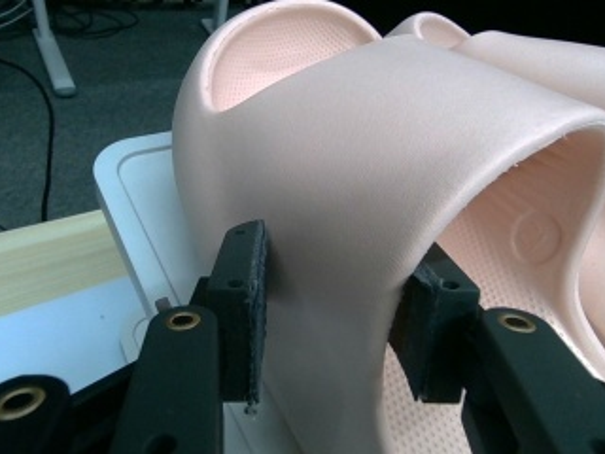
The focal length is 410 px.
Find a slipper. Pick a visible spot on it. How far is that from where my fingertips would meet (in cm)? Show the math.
Where the fingertips would meet: at (324, 250), depth ≈ 11.2 cm
Slipper: at (375, 173), depth ≈ 8.9 cm
Ahead = object depth - fingertip depth = 8.9 - 11.2 = -2.3 cm
Right of the fingertips ≈ 0.9 cm
Down from the fingertips ≈ -1.8 cm
Total distance = √(ahead² + right² + down²) = √((-2.3)² + 0.9² + (-1.8)²) = 3.1 cm
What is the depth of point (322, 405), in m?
0.099
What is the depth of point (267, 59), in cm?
18.5
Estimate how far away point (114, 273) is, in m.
0.356
